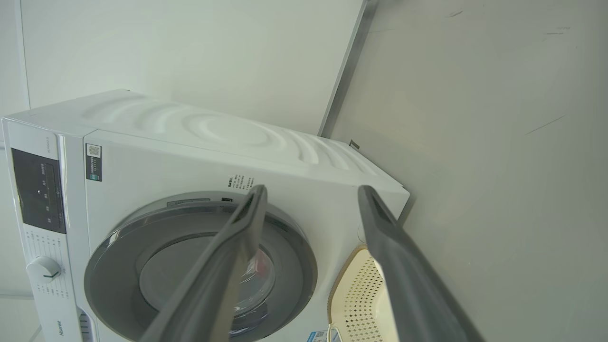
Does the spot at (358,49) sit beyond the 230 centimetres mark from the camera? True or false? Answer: false
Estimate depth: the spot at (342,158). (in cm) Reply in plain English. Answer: The depth is 71.9 centimetres.
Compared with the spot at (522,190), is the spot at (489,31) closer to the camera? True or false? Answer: false
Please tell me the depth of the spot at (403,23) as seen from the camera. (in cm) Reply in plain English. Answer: Somewhere near 75.3 centimetres.
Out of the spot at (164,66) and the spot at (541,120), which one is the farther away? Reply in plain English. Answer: The farther one is the spot at (164,66).
